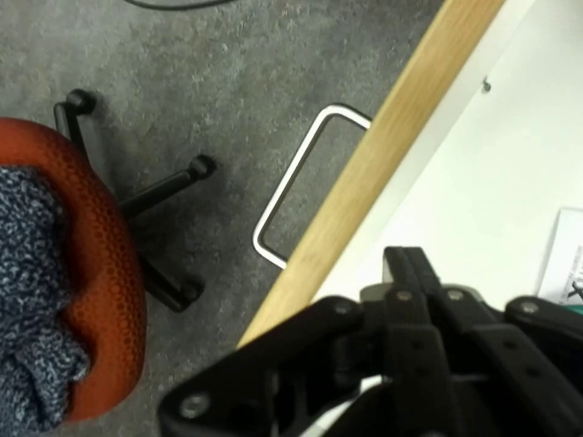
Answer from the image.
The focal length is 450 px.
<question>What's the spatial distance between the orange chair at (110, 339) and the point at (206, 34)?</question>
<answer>About 70.2 cm, straight-line.</answer>
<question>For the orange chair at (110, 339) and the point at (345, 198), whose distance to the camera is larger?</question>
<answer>It would be the orange chair at (110, 339).</answer>
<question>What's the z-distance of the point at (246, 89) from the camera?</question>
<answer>105.9 cm, roughly.</answer>
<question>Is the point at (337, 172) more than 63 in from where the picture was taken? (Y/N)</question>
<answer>N</answer>
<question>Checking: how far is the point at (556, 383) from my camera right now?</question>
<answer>Roughly 8.2 cm from the viewpoint.</answer>
